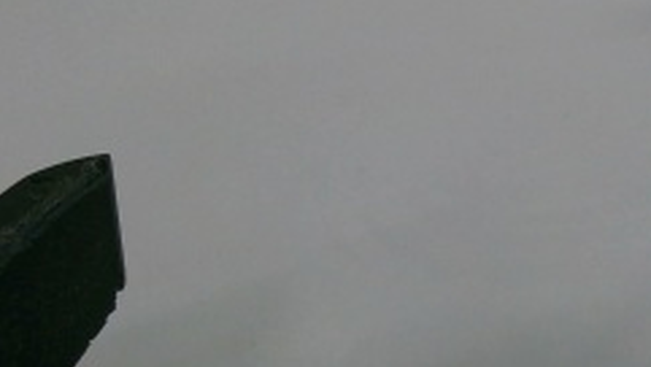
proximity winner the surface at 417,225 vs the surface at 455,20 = surface at 417,225
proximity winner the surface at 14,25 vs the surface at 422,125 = surface at 422,125
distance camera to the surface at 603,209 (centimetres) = 19.0
